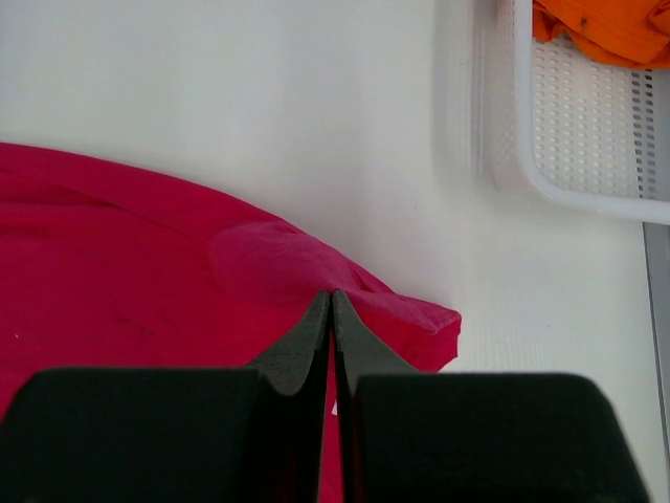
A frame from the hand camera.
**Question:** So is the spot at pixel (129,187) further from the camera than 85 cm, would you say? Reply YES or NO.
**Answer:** NO

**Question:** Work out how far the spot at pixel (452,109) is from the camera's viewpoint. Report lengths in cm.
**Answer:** 40.2 cm

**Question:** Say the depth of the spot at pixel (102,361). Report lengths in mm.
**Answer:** 333 mm

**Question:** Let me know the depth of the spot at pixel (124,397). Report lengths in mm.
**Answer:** 32 mm

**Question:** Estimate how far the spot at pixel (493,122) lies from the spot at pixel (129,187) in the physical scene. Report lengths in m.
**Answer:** 0.334 m

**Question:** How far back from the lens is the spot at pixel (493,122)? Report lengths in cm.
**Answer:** 38.7 cm

